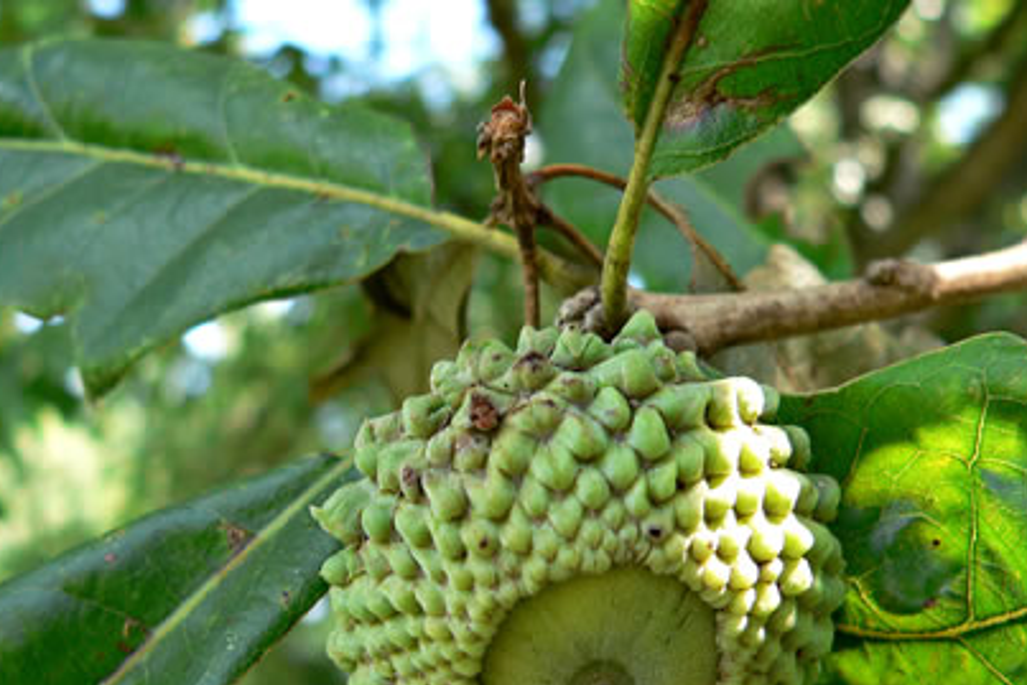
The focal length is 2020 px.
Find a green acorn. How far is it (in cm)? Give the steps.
Pixel: (579, 574)
Edges: (335, 599), (839, 548)
Size in the image = √((839 - 335)² + (599 - 548)²) = 507 px
Real size ≈ 3.0 cm
Distance from the camera = focal length · real size / size in the image = 2020 · 3.0 / 507 = 12.0 cm
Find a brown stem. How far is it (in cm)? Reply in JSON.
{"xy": [852, 299], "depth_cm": 12.8}
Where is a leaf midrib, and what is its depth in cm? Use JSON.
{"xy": [222, 171], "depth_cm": 13.6}
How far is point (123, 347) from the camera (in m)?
0.133
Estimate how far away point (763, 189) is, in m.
0.148
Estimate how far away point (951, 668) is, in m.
0.123
